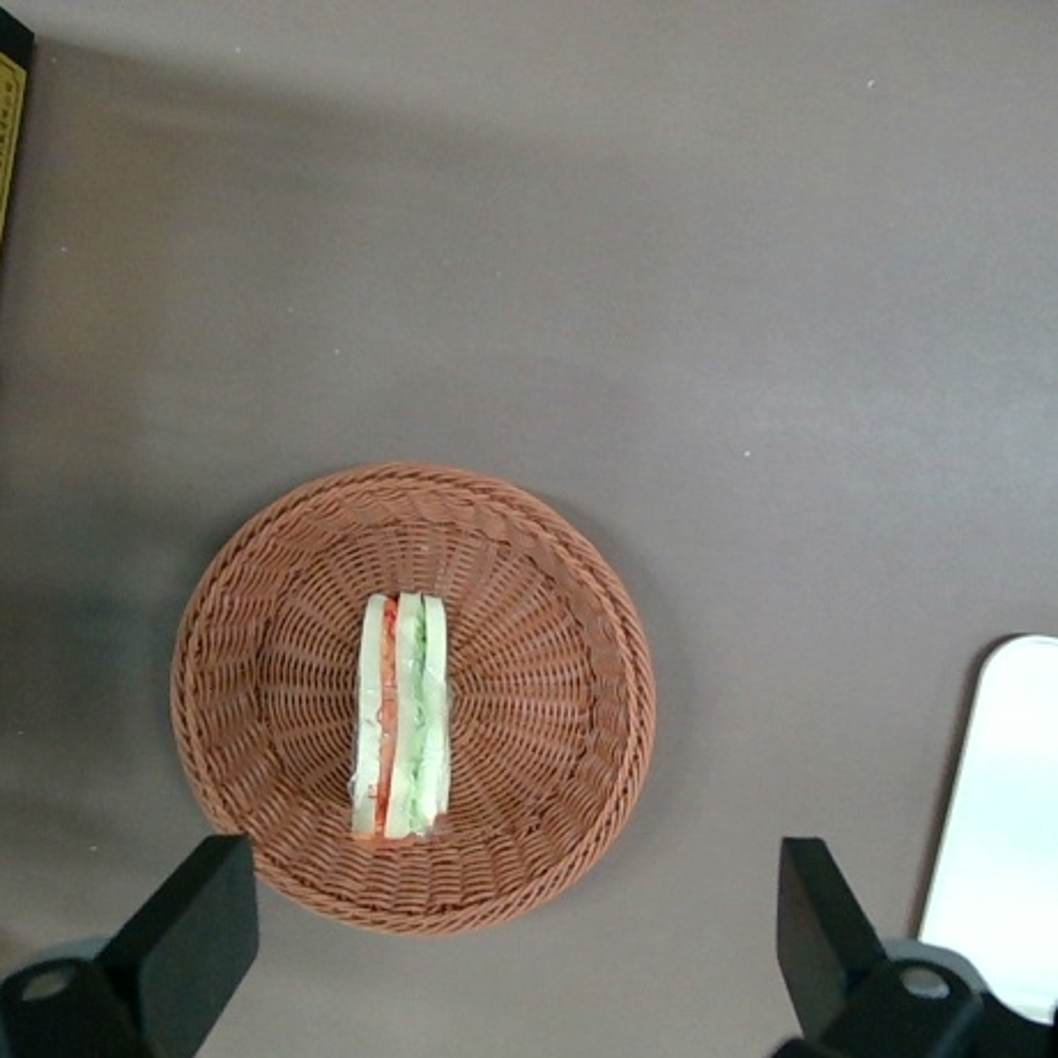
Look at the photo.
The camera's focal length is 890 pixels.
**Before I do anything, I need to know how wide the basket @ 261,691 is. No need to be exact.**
0.29 m.

